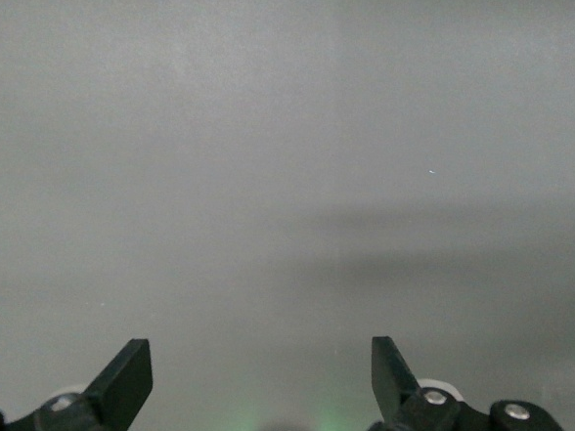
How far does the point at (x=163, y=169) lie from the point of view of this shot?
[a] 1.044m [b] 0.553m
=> b
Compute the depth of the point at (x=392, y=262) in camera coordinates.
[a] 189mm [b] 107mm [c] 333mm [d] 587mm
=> d
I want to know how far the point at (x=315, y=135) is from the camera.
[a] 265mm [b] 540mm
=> b
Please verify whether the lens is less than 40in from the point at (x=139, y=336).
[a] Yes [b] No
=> a
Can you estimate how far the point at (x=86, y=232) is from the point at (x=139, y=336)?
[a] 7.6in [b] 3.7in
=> a
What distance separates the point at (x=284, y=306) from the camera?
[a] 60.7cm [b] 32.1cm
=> a
